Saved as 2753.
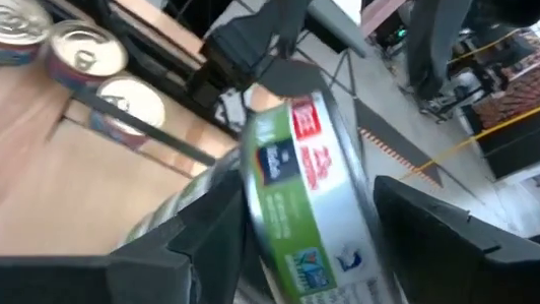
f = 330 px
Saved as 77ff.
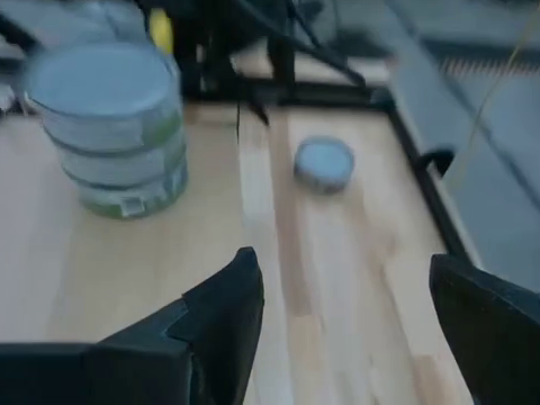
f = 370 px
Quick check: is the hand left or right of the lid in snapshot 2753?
right
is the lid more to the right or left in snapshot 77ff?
left
